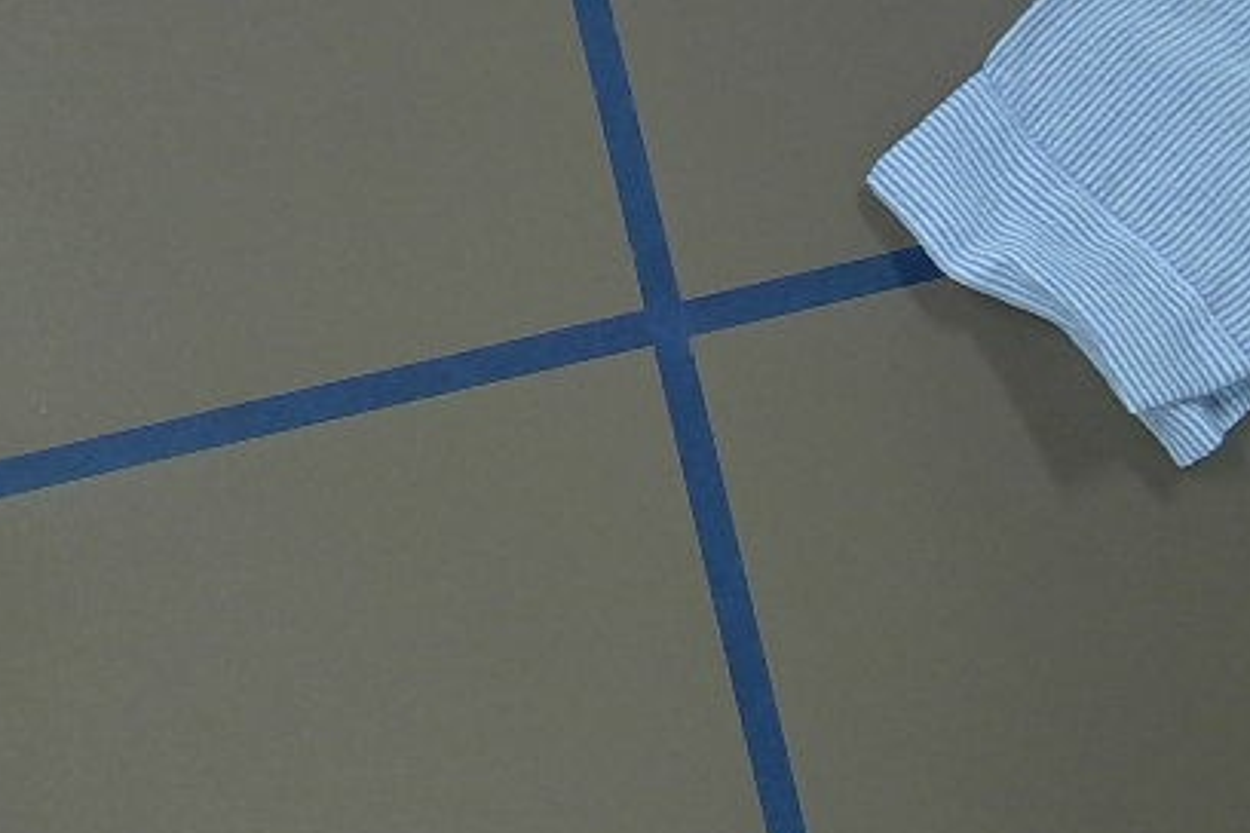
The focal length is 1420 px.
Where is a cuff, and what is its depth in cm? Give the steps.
Pixel: (1086, 271)
Edge pixels: (919, 126), (1224, 436)
Size in pixels = sqrt((1224 - 919)^2 + (436 - 126)^2) = 435 px
Real size ≈ 11.4 cm
Depth = focal length * real size / size in pixels = 1420 * 11.4 / 435 = 37.2 cm
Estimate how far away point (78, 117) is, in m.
0.390
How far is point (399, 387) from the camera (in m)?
0.382
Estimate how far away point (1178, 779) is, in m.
0.371
